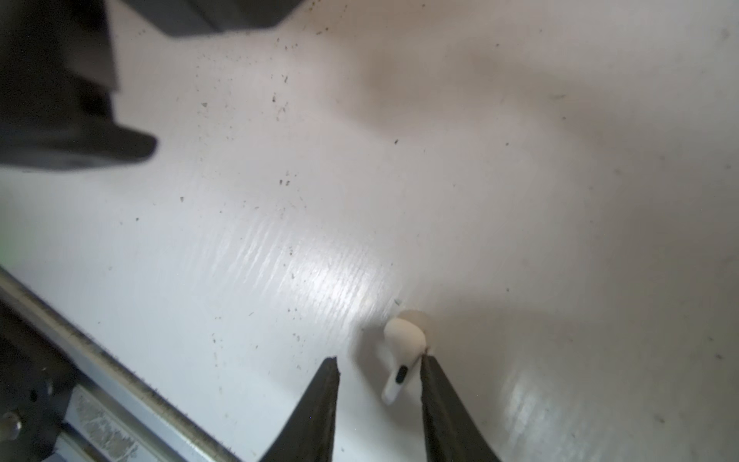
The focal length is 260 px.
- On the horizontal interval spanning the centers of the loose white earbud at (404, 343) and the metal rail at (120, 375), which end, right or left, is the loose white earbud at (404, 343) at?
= right
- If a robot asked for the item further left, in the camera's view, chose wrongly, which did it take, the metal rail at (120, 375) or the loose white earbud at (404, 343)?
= the loose white earbud
